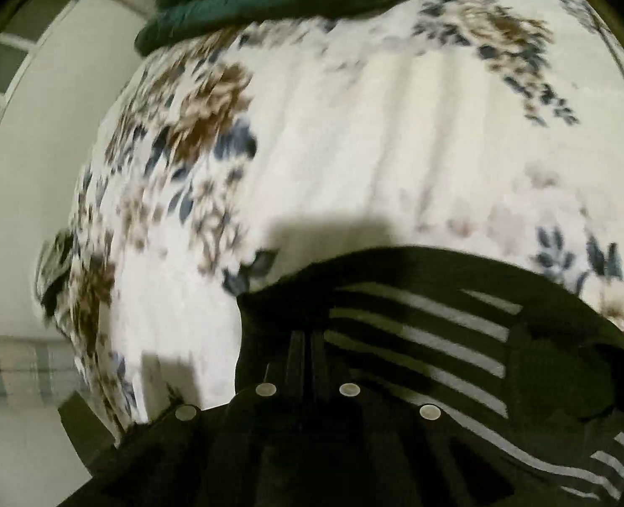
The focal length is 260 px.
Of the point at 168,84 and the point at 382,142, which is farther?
the point at 168,84

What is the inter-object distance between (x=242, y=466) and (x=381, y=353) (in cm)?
9.1

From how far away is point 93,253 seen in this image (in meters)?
0.26

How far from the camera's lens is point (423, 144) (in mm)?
112

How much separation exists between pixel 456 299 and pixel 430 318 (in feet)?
0.05

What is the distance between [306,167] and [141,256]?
166 millimetres

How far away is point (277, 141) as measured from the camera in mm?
149

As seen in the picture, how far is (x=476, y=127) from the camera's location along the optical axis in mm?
102

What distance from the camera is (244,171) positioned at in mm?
155

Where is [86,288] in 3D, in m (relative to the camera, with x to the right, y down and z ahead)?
(-0.321, 0.044, 0.260)

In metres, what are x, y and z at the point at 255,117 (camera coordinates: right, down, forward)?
(-0.040, -0.098, 0.164)

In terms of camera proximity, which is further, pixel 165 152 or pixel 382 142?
pixel 165 152

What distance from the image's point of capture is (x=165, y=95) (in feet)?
0.84

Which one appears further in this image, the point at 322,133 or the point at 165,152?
the point at 165,152

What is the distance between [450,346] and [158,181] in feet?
0.84

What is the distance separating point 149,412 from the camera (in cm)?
16.0

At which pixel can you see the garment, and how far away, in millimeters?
[434,343], 110 millimeters

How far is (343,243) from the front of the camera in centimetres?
11.7
